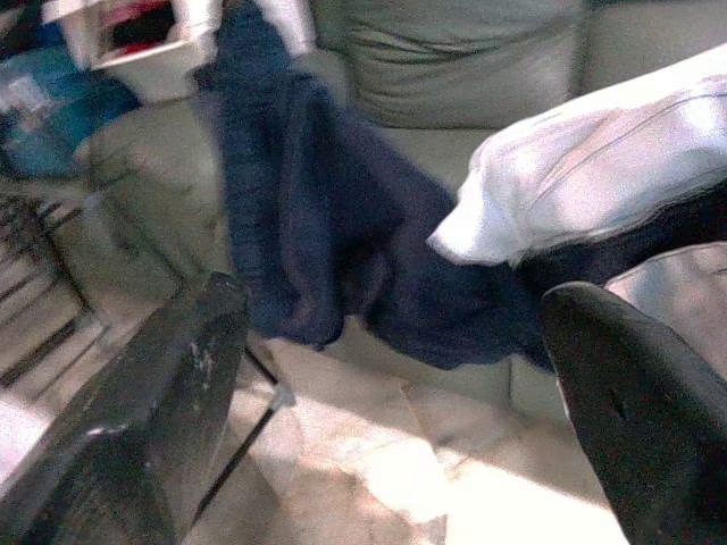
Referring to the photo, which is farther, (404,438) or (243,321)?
(404,438)

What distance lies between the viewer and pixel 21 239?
97.7 centimetres

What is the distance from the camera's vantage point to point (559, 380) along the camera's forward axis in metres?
0.096

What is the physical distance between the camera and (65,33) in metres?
0.860

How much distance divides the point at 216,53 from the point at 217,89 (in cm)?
2.3

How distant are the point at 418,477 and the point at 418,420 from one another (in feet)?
0.340

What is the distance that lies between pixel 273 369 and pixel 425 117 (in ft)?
2.058

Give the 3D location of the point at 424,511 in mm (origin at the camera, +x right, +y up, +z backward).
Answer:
(91, -395, -755)

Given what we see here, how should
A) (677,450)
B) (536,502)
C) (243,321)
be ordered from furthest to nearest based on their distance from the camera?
(536,502)
(243,321)
(677,450)

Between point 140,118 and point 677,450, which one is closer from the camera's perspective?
point 677,450

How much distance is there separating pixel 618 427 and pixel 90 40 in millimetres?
1084

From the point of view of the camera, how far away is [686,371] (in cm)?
6.3

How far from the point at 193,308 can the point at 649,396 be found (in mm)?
70

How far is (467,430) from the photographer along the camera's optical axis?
32.79 inches

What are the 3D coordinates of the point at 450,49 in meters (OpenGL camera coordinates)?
(0.155, 0.427, -0.873)

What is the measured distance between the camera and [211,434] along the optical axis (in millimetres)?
76

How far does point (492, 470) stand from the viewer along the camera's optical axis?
2.553 ft

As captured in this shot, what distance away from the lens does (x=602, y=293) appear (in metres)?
0.088

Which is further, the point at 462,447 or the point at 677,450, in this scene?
the point at 462,447

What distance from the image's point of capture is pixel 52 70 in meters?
0.854

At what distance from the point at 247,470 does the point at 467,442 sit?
0.412 m

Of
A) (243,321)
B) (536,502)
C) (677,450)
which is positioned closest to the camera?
(677,450)

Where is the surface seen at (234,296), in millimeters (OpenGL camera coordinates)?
(-25, -5, -85)
